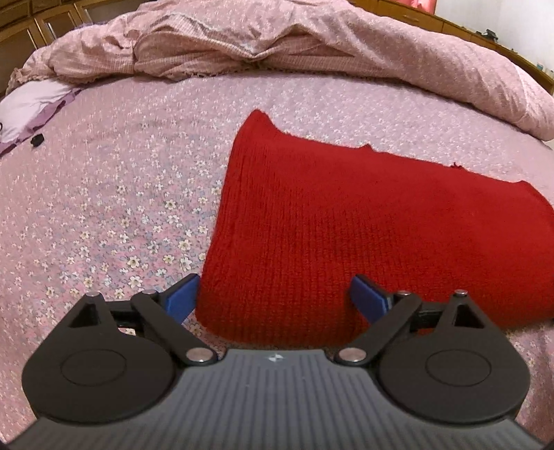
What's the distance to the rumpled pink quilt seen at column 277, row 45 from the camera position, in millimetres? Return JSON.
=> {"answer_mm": 453}
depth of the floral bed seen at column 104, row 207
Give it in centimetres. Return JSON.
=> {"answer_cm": 23}
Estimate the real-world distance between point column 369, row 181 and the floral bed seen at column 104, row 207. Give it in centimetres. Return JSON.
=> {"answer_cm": 27}
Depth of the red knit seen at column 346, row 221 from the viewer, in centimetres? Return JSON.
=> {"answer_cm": 18}
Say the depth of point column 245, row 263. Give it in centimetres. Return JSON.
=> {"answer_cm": 15}
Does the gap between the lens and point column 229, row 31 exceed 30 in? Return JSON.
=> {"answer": false}
